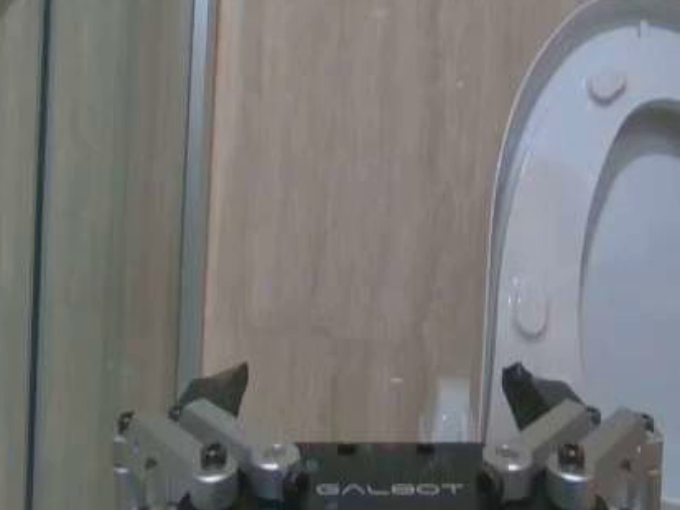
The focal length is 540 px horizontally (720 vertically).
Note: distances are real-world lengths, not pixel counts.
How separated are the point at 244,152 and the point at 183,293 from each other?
0.20 metres

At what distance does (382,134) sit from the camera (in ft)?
2.80

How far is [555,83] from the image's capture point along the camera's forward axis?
561mm

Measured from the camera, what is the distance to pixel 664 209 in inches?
22.66

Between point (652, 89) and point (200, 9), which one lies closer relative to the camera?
point (652, 89)

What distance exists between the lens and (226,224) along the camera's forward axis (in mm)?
882

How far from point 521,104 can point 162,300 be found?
542mm

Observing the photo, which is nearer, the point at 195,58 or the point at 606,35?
the point at 606,35

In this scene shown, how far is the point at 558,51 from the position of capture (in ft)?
1.85

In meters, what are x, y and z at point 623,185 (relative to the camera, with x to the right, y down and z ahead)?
(0.312, -0.059, 0.574)

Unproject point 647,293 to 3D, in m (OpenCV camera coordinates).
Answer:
(0.337, 0.031, 0.574)

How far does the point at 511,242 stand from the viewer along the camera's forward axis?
527 millimetres

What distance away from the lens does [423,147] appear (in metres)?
0.85

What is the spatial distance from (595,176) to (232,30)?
0.59m

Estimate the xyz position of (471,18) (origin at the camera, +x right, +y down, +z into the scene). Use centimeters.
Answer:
(20.9, -28.5, 83.0)

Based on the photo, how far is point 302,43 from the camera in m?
0.85

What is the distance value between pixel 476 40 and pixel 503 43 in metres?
0.04

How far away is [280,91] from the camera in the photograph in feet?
2.83

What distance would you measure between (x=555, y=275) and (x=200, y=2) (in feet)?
1.95

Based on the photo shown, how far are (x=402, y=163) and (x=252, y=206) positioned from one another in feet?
0.82

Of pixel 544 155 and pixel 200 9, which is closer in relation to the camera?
pixel 544 155
